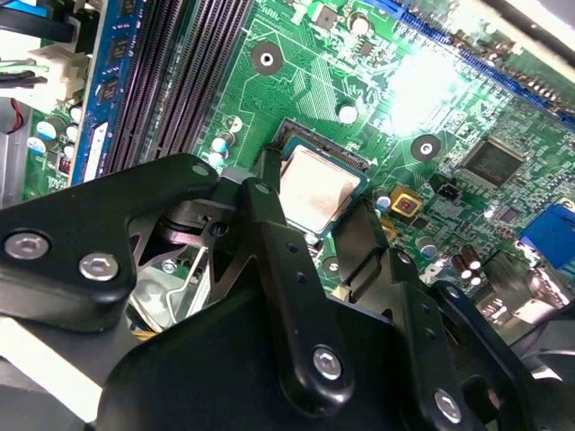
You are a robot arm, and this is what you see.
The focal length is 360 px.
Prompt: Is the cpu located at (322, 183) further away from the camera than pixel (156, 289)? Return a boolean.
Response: False

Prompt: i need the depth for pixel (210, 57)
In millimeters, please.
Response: Approximately 133 millimeters.

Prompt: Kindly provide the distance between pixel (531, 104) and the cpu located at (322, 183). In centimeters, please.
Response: Approximately 8.8 centimeters.

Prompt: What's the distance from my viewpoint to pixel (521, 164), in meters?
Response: Approximately 0.150 meters.

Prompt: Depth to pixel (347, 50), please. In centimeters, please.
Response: Approximately 13.2 centimeters.

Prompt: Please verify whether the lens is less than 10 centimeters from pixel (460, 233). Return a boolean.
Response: False

